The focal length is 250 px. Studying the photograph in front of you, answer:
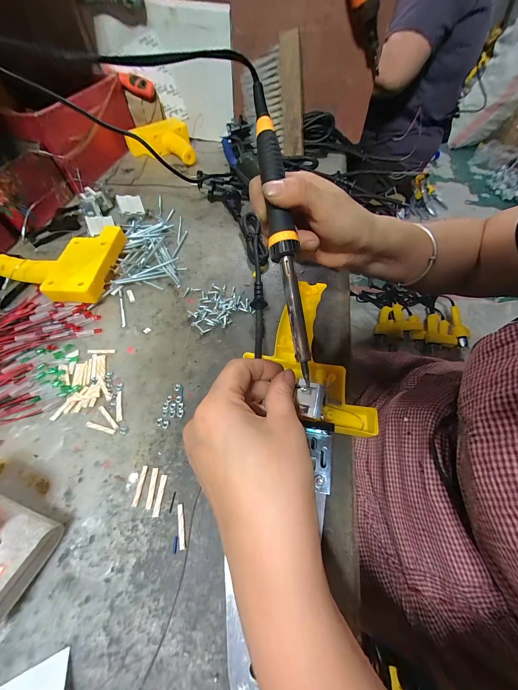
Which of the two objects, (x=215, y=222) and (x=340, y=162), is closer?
(x=215, y=222)

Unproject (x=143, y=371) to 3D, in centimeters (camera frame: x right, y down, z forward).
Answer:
(-12.6, 2.9, 27.7)

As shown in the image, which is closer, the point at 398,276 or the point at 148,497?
the point at 148,497

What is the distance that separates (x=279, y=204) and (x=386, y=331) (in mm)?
1171

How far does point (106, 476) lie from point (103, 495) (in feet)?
0.05

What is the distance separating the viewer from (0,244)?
0.39 metres

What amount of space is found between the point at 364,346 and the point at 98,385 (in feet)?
3.92

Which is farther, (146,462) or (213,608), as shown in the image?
(146,462)

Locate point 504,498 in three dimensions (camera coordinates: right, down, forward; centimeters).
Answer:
(17.0, 10.7, 17.6)

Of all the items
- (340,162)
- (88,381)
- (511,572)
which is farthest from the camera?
(340,162)

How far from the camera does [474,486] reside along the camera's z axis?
20.0 cm

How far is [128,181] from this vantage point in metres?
0.51

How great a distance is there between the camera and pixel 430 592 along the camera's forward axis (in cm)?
26.8

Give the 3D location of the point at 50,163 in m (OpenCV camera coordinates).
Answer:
(-0.347, -0.303, 0.424)

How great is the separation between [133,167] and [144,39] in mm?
225

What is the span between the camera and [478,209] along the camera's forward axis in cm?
194.0

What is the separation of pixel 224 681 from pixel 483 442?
0.24 meters

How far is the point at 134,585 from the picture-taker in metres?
0.18

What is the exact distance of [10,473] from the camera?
22.3cm

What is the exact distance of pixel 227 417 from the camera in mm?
134

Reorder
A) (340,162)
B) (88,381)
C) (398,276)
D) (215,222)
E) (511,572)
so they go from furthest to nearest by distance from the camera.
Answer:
(340,162)
(215,222)
(398,276)
(88,381)
(511,572)

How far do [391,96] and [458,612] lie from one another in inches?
44.27

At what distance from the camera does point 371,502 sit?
0.34 metres
